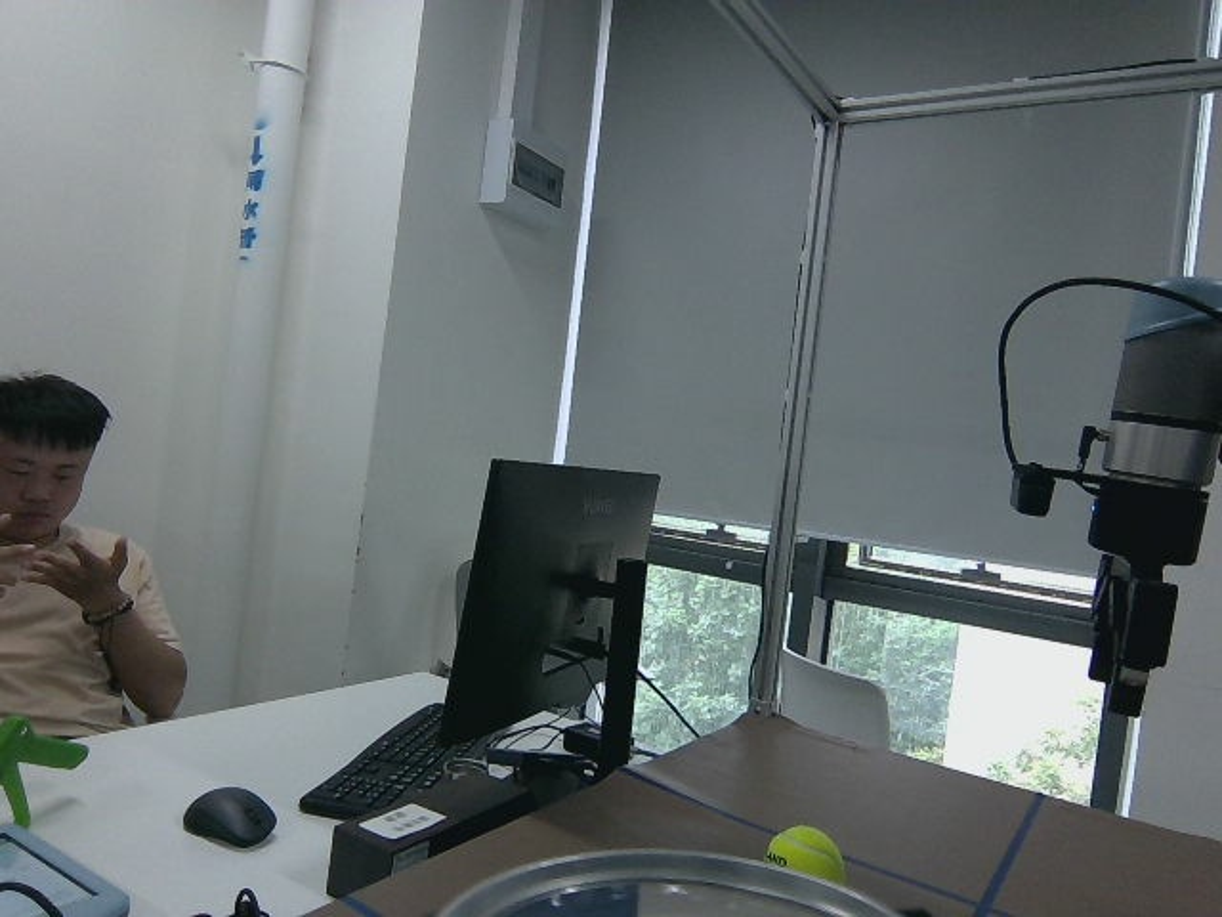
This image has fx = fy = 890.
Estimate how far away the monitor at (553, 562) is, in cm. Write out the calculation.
True size: about 31.2 cm
Opposite edges: (536, 712), (565, 466)
Size in the image = sqrt((565 - 536)^2 + (712 - 466)^2) = 248 px
Depth = focal length * true size / size in the image = 890 * 31.2 / 248 = 112.0 cm
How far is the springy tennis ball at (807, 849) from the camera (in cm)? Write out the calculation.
True size: about 6.0 cm
Opposite edges: (772, 838), (843, 861)
Size in the image = sqrt((843 - 772)^2 + (861 - 838)^2) = 75 px
Depth = focal length * true size / size in the image = 890 * 6.0 / 75 = 71.2 cm
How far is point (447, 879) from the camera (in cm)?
72.7
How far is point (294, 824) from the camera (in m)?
1.01
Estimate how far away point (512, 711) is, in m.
1.05
